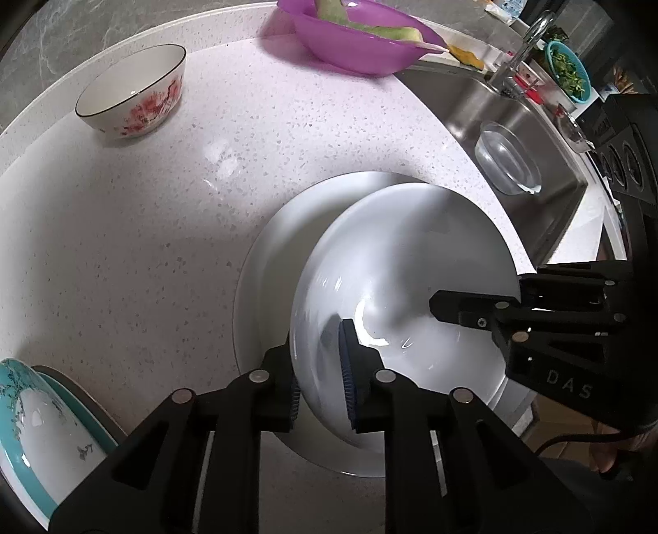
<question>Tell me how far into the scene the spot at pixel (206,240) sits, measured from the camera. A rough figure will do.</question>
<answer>About 183 mm.</answer>
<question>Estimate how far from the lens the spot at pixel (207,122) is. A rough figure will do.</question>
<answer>About 219 mm.</answer>
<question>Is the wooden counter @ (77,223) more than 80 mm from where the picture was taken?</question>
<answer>Wooden counter not visible.</answer>
